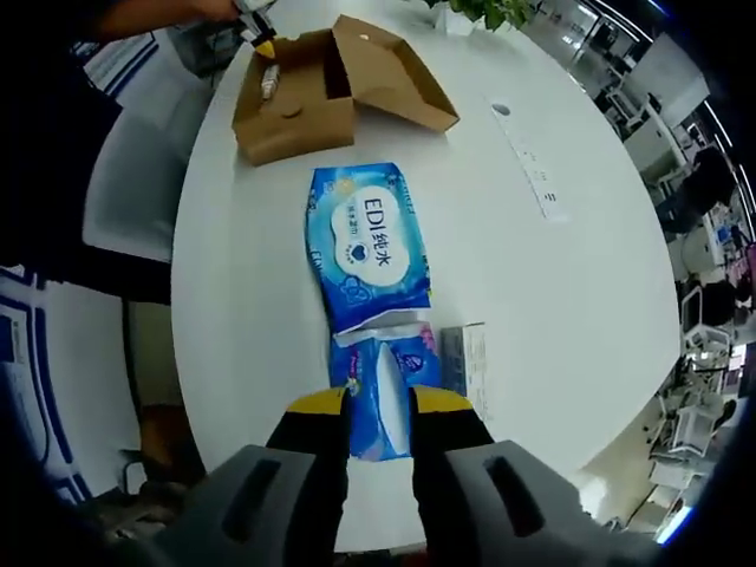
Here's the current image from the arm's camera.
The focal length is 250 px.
the blue packet seen at column 366, row 251 breadth: 5 inches
the brown cardboard shoe box depth: 10 inches
the blue packet seen at column 366, row 251 z distance from camera: 10 inches
